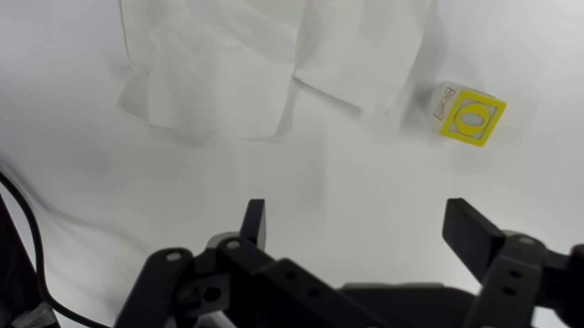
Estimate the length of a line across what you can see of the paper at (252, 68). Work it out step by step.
Real span ≈ 19.1 cm
Edges: (132, 68), (409, 68)
Apparent span = 409 − 132 = 277 px
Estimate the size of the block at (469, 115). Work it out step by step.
Real span ≈ 4.4 cm
Edges: (430, 103), (495, 124)
Apparent span = √((495 − 430)² + (124 − 103)²) = 68 px
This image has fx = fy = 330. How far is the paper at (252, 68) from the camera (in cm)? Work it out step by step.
Depth = focal length × real span / apparent span = 330 × 19.1 / 277 = 22.8 cm
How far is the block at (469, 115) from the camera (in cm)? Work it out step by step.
Depth = focal length × real span / apparent span = 330 × 4.4 / 68 = 21.4 cm
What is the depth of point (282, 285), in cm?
8.7
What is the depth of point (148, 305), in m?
0.087
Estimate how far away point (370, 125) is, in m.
0.245
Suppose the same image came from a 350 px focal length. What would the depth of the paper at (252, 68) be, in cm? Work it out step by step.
Depth = focal length × real span / apparent span = 350 × 19.1 / 277 = 24.1 cm
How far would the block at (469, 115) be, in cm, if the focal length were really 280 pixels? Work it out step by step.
Depth = focal length × real span / apparent span = 280 × 4.4 / 68 = 18.1 cm
